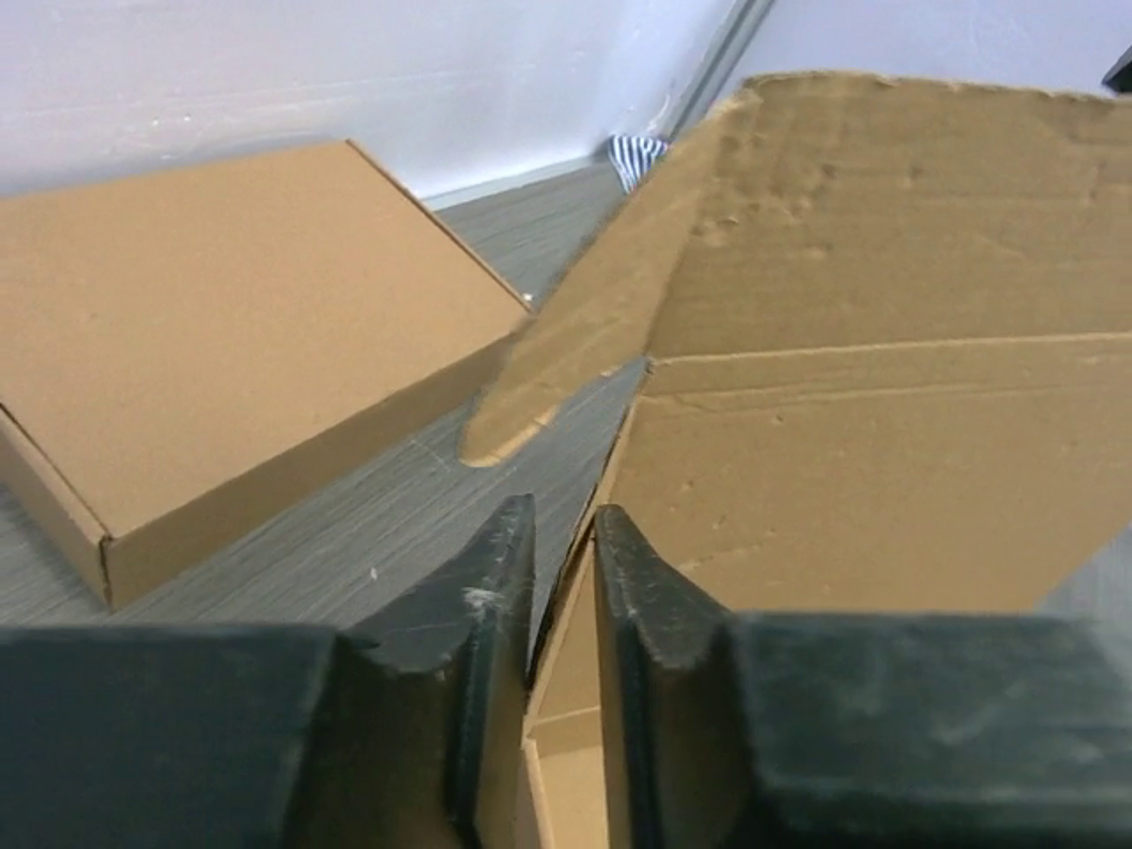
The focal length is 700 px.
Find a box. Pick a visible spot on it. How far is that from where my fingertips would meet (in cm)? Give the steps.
Where the fingertips would meet: pixel (555, 506), depth ≈ 14.9 cm
Box: pixel (234, 328), depth ≈ 32.6 cm
Ahead = object depth − fingertip depth = 32.6 − 14.9 = 17.7 cm
Right of the fingertips ≈ -15.5 cm
Down from the fingertips ≈ -6.4 cm
Straight-line distance = √(ahead² + right² + down²) = √(17.7² + (-15.5)² + (-6.4)²) = 24.4 cm
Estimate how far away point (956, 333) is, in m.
0.148
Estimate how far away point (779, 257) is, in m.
0.123
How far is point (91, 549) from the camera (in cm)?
25.0
